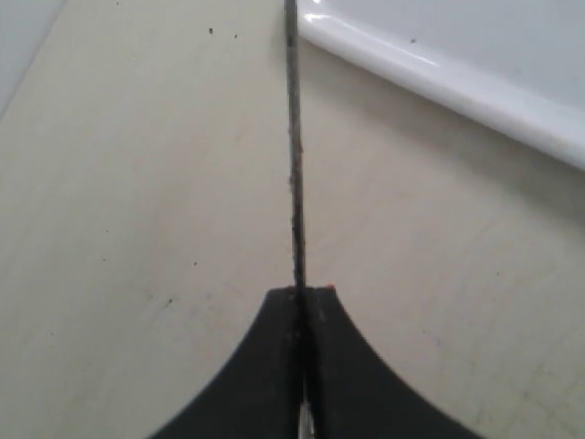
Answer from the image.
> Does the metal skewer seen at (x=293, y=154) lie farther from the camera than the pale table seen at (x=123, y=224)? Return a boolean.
False
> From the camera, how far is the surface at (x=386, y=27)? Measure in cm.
20.7 cm.
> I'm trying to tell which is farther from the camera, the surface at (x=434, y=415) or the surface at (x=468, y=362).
The surface at (x=468, y=362).
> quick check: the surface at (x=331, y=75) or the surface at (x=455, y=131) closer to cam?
The surface at (x=455, y=131).
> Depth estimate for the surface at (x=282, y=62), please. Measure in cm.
23.4 cm.
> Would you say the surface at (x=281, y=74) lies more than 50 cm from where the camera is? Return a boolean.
False
